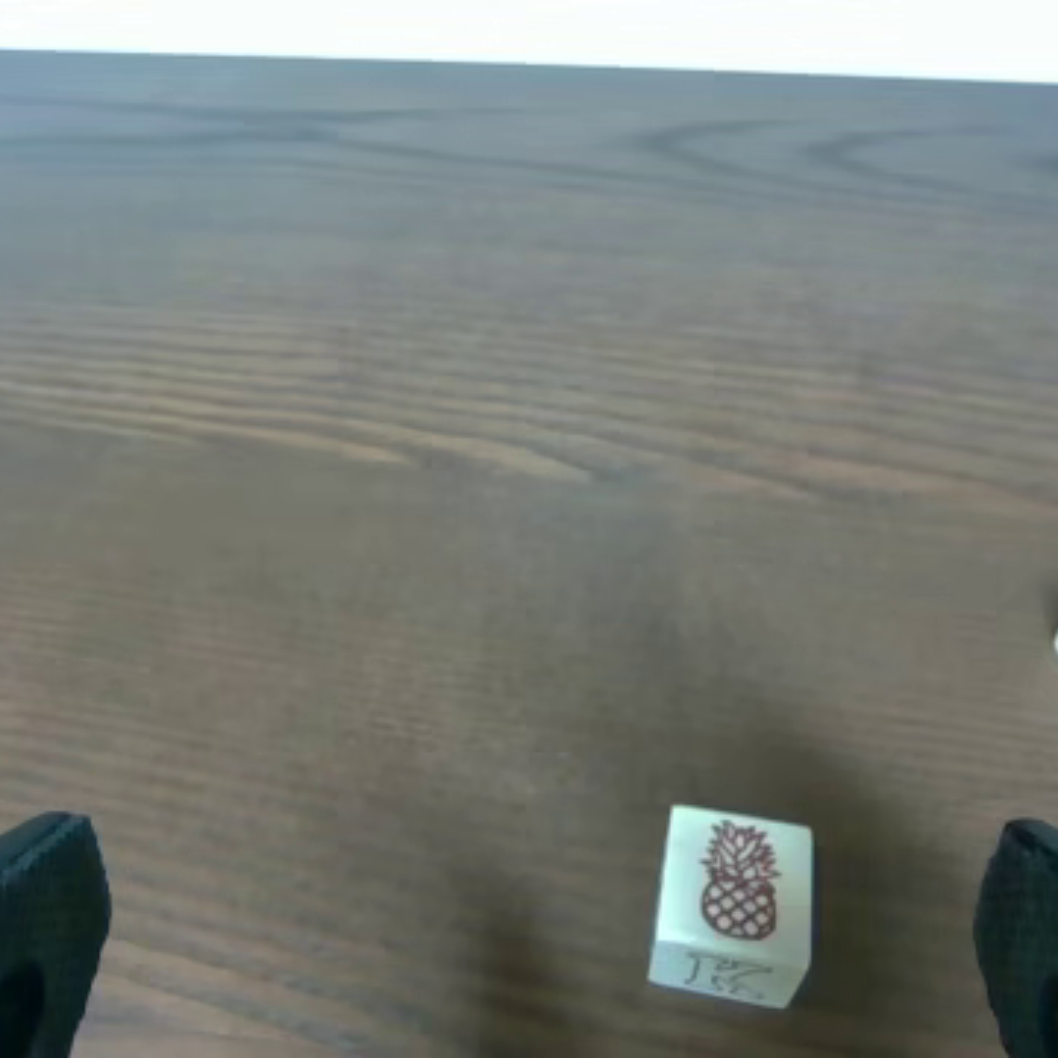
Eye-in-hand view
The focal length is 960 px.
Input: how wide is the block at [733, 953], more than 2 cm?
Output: Yes
